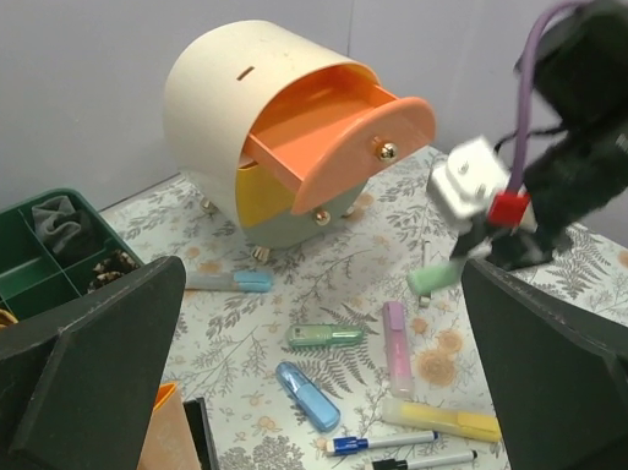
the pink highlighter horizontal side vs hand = Right.
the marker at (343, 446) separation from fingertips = 14.4 inches.
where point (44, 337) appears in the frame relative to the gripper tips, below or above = Below.
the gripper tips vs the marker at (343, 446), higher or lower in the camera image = Higher.
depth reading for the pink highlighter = 20.3 inches.
